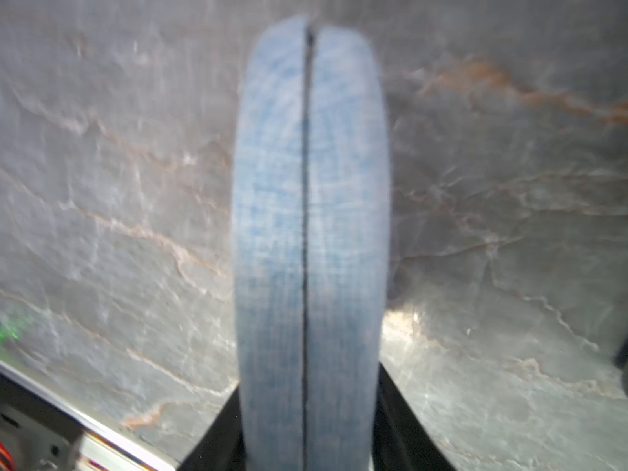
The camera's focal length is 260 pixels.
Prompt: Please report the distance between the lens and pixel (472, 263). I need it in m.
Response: approx. 0.101 m

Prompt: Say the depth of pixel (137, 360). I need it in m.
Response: approx. 0.146 m

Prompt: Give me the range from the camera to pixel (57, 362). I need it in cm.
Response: approx. 15.8 cm

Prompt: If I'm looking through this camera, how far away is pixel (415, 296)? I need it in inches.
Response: approx. 4.3 in

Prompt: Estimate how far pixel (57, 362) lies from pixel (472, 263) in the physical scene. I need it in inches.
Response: approx. 9.0 in

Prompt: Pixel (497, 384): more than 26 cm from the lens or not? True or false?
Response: false

